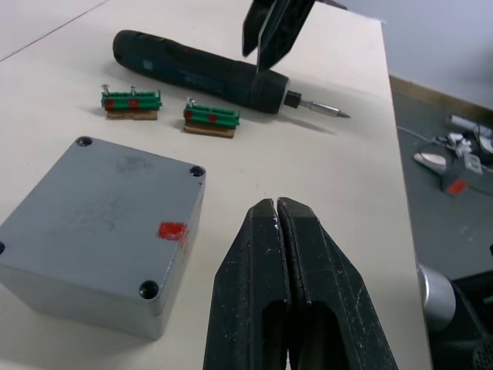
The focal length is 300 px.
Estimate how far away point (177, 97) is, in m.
0.294
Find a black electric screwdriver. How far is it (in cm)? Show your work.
Location: (163, 59)
Edges: (113, 44), (348, 116)
Span in the image = √((348 − 113)² + (116 − 44)²) = 246 px
Physical span ≈ 24.5 cm
Distance from the camera = focal length × physical span / span in the image = 300 × 24.5 / 246 = 29.9 cm
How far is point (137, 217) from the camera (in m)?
0.140
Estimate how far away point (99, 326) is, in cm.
15.2
